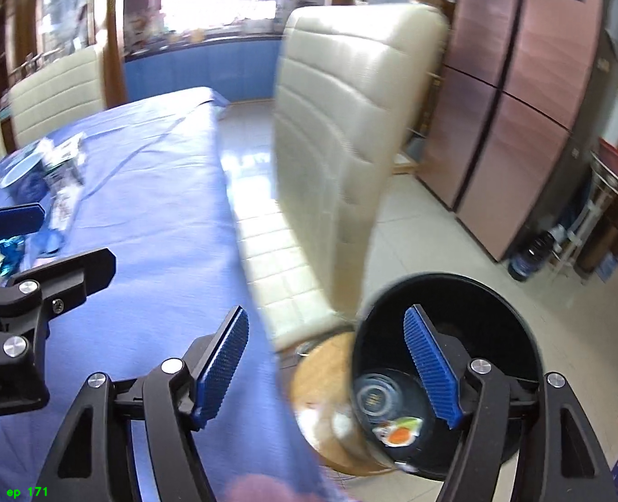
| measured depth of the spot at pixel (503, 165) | 40.6 inches |
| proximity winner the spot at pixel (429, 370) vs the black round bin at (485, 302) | the spot at pixel (429, 370) |
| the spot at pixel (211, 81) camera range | 96.5 inches |
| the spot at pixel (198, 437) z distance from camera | 4.4 inches |
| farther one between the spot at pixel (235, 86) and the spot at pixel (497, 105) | the spot at pixel (235, 86) |
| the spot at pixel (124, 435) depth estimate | 2.2 inches |
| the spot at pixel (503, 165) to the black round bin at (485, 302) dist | 44.5 inches |
